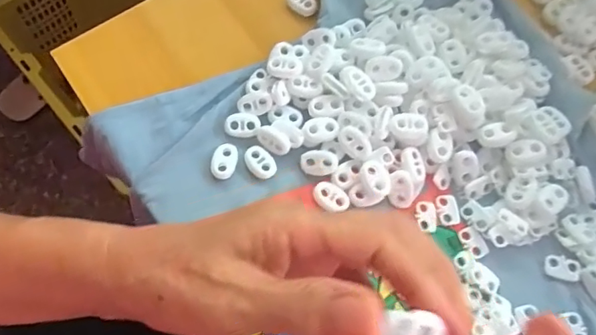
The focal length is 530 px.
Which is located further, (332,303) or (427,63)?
(427,63)

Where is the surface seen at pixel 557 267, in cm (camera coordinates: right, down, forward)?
(14.8, 5.7, 32.7)

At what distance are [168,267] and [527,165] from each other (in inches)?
8.90

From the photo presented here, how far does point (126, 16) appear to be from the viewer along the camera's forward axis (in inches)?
14.08

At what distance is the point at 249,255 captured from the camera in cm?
21.5

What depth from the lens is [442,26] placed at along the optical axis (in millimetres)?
353

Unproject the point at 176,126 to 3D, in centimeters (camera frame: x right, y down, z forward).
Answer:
(-7.9, -2.6, 33.1)

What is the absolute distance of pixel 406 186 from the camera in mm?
329

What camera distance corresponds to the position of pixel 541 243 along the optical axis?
1.086 ft

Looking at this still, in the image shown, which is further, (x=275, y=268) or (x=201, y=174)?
(x=201, y=174)

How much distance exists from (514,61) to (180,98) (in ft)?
0.700

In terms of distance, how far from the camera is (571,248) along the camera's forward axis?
1.076ft

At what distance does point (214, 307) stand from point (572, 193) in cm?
24.1

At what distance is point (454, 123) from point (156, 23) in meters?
0.210

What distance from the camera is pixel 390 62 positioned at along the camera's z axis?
33.8 centimetres

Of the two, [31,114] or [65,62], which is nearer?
[65,62]

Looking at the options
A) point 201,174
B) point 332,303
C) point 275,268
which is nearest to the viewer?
point 332,303

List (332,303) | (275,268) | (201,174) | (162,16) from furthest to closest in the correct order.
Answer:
(162,16) → (201,174) → (275,268) → (332,303)

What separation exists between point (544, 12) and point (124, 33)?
0.963 feet

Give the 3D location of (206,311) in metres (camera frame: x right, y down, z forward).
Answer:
(-0.037, 0.057, 0.206)

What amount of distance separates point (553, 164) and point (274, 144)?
16.8 centimetres

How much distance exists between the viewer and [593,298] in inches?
12.75

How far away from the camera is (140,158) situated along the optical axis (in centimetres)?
32.1
